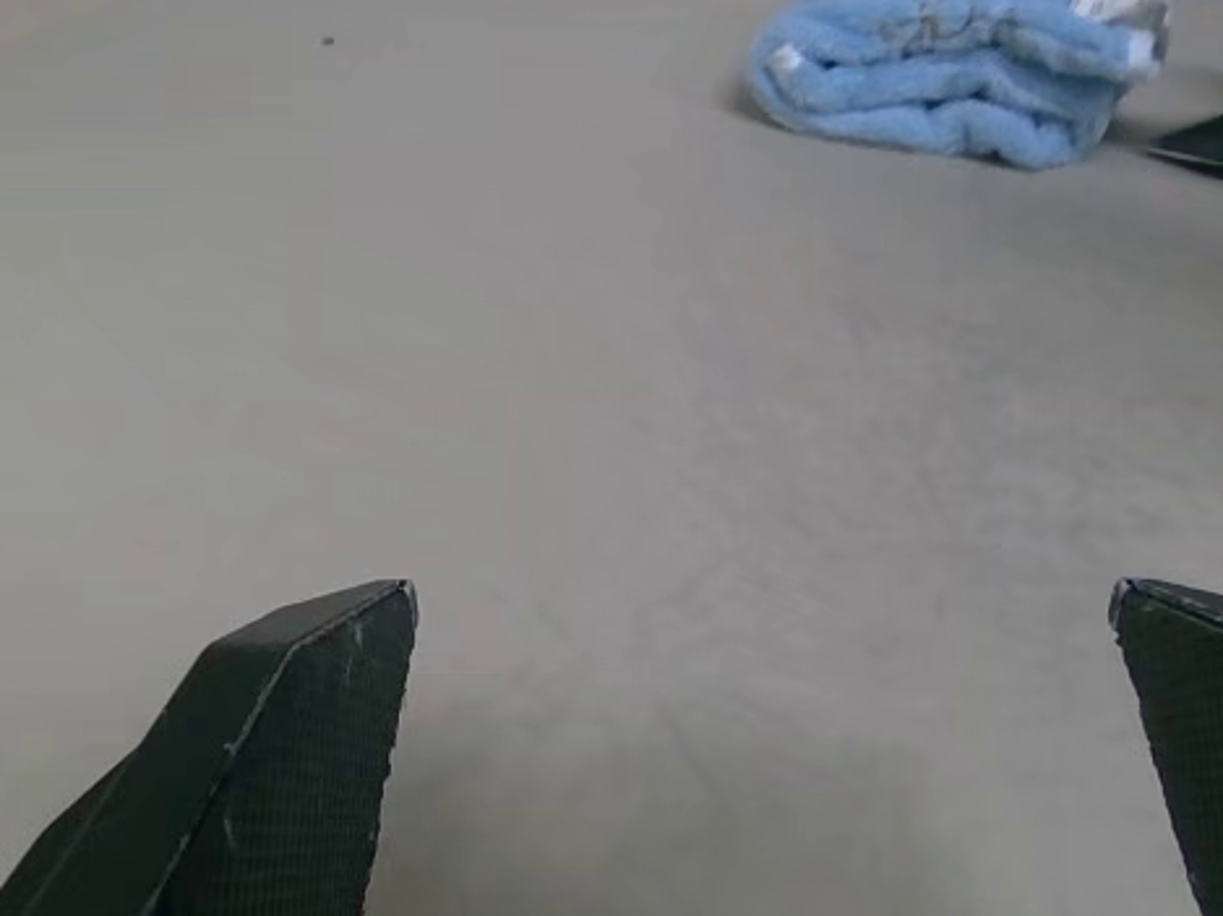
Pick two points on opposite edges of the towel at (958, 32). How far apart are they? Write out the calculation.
True span ≈ 14.5 cm
Edge pixels: (789, 5), (1159, 65)
Span in the image = √((1159 − 789)² + (65 − 5)²) = 375 px
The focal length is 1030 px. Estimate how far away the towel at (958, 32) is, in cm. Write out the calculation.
Depth = focal length × true span ÷ span in the image = 1030 × 14.5 ÷ 375 = 39.8 cm
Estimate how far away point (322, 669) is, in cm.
8.0
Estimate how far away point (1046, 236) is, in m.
0.364
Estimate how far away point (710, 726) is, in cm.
19.2
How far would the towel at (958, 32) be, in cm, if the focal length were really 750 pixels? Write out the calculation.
Depth = focal length × true span ÷ span in the image = 750 × 14.5 ÷ 375 = 29.0 cm
